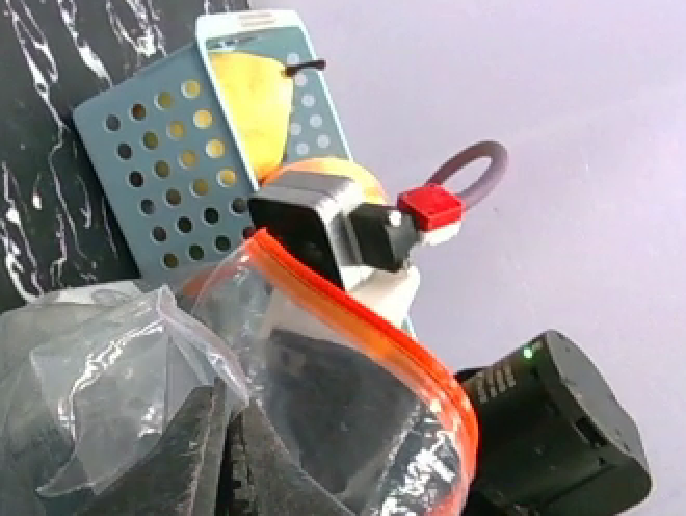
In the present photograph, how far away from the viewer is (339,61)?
820mm

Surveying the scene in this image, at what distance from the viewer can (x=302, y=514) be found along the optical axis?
0.285ft

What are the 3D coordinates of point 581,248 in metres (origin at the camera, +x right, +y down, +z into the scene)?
(0.209, -0.007, 0.759)

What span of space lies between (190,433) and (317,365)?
12.3cm

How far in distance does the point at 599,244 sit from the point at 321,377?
570 millimetres

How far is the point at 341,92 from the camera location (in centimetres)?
81.7

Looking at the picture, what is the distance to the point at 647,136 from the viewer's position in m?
0.750

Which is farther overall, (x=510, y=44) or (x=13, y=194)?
(x=510, y=44)

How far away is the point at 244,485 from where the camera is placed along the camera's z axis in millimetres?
96

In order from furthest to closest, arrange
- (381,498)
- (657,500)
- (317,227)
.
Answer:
(657,500)
(317,227)
(381,498)

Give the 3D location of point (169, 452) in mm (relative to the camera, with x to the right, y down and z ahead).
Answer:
(-23, 26, 106)

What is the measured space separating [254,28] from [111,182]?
12.2cm

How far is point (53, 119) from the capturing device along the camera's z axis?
1.269ft

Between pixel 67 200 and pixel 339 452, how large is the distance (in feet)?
0.713

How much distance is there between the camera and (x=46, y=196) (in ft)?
1.191

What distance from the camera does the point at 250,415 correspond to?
0.418ft

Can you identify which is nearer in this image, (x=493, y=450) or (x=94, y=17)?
(x=493, y=450)

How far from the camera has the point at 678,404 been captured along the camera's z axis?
73.6cm

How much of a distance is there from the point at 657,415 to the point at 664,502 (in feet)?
0.250

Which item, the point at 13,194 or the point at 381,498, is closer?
the point at 381,498

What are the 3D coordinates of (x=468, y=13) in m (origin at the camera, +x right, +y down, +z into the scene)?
(0.114, -0.226, 0.792)

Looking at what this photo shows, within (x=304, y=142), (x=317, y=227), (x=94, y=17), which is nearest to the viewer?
(x=317, y=227)

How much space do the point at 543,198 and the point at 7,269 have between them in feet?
1.807
